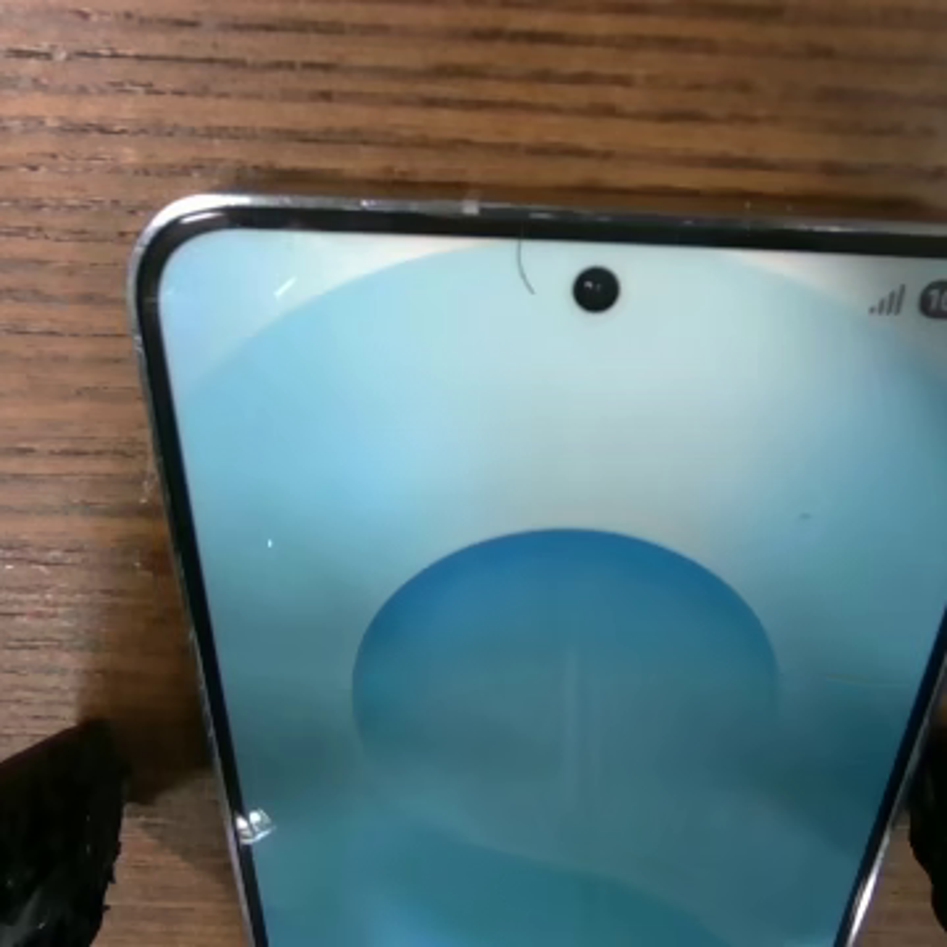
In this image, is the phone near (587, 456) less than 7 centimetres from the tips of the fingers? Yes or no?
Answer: Yes
